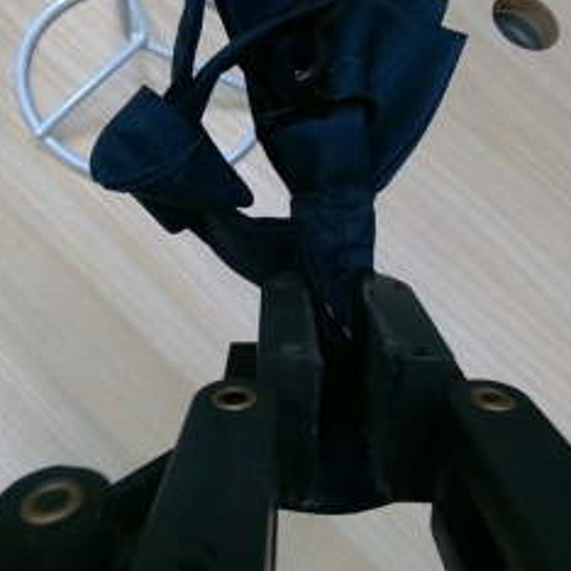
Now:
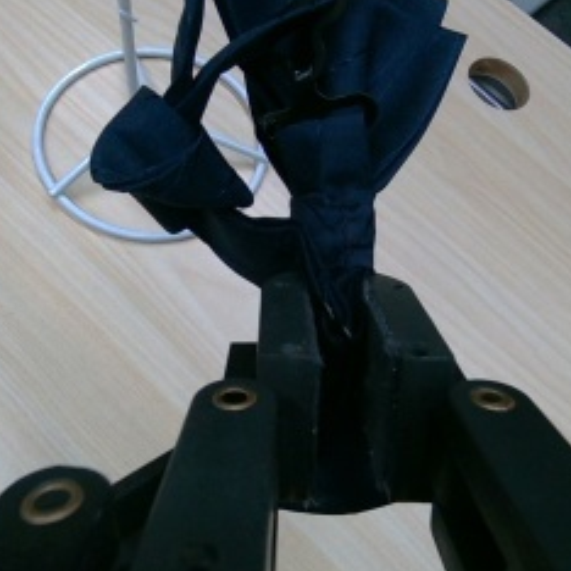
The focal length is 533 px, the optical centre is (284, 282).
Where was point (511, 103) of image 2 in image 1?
[537, 44]
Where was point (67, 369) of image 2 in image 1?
[55, 324]
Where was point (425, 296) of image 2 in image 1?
[443, 250]
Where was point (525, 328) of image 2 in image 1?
[549, 285]
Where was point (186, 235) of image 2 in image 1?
hidden
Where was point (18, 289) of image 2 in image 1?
[2, 237]
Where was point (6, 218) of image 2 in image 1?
out of view
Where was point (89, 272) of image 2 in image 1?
[78, 219]
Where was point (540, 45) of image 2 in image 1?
out of view
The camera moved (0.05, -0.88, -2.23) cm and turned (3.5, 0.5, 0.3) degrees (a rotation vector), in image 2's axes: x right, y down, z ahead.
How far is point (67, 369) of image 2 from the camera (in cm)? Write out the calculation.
Same point in image 1: (55, 324)
Lens distortion: small
Without the rotation = (55, 324) rotated by (-3.5, -0.5, -0.3) degrees = (48, 358)
Disparity in x = 48 − 67 = -19 px
Pixels from centre = 48 − 284 = -236 px
Depth = (focal length × move right − pixels from centre × move ahead) ÷ disparity = (533 × 0.05 − (-236) × (-2.23)) ÷ (-19) = (26.65 − 526.28) ÷ (-19) = -499.63 ÷ (-19) = 26.3 cm
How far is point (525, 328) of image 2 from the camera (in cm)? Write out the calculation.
Same point in image 1: (549, 285)
Lens distortion: small
Without the rotation = (549, 285) rotated by (-3.5, -0.5, -0.3) degrees = (544, 316)
Disparity in x = 544 − 525 = 19 px
Pixels from centre = 544 − 284 = 260 px
Depth = (focal length × move right − pixels from centre × move ahead) ÷ disparity = (533 × 0.05 − 260 × (-2.23)) ÷ 19 = (26.65 − (-579.8)) ÷ 19 = 606.45 ÷ 19 = 31.9 cm
